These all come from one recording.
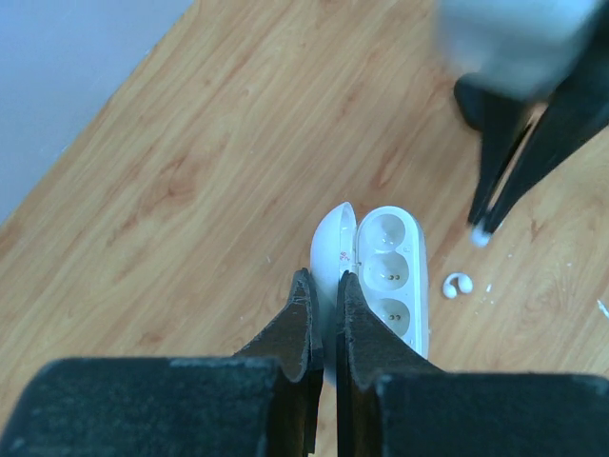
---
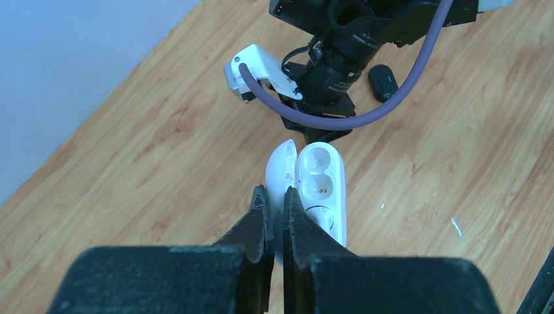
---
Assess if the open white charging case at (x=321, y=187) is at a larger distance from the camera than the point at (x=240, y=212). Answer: No.
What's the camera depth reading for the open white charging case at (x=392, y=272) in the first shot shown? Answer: 15cm.
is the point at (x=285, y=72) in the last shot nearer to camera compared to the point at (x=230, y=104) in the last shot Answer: Yes.
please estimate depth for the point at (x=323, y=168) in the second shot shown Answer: 15cm.
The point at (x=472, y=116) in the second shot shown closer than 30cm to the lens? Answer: No.
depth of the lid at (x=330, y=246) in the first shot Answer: 14cm.
